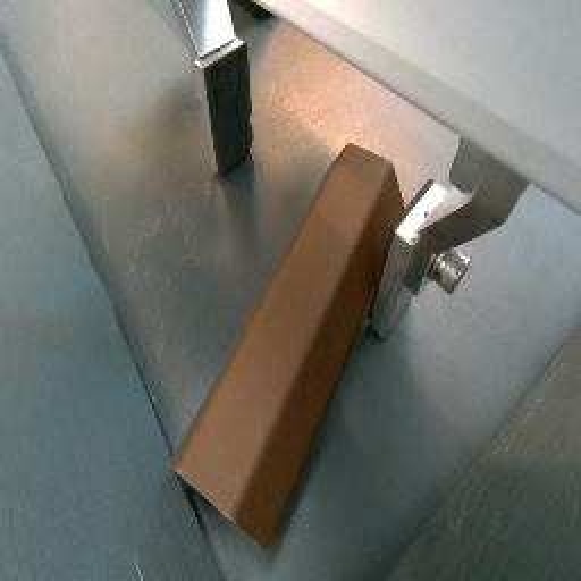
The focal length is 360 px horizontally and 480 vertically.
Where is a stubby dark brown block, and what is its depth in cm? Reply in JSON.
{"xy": [246, 450], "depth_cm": 9.1}
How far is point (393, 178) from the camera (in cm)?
13.9
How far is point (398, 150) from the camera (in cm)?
16.7
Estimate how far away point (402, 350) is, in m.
0.127
